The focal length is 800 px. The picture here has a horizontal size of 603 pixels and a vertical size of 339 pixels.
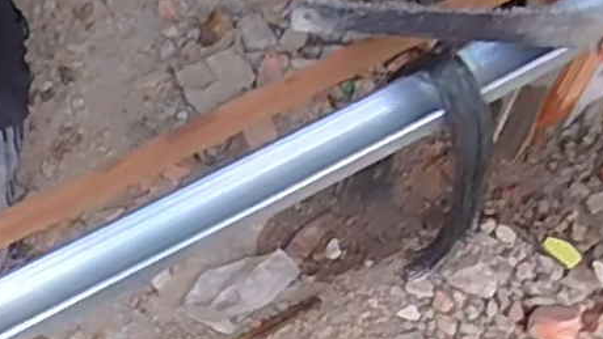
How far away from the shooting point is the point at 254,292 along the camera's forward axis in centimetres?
139.4

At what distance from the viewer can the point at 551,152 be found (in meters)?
1.60

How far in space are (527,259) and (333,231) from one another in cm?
34.1

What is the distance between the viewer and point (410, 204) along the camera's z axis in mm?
1543

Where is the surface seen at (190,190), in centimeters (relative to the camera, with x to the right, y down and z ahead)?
(-13.3, 2.5, 94.7)

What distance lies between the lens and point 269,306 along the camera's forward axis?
1.40m

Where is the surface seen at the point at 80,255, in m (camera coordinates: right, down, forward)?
(-0.261, 0.102, 0.917)

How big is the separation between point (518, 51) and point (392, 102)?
0.18 m

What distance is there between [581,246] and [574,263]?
0.04m

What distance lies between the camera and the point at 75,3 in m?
1.72

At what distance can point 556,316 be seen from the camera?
140.6cm

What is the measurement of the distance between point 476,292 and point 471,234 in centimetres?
10.9

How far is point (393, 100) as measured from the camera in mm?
1004

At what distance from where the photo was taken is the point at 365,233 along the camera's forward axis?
1511mm

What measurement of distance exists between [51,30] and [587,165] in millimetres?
1109

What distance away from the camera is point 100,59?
5.373 ft

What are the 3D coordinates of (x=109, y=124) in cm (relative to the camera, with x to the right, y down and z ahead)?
(-37.8, -8.7, 154.5)
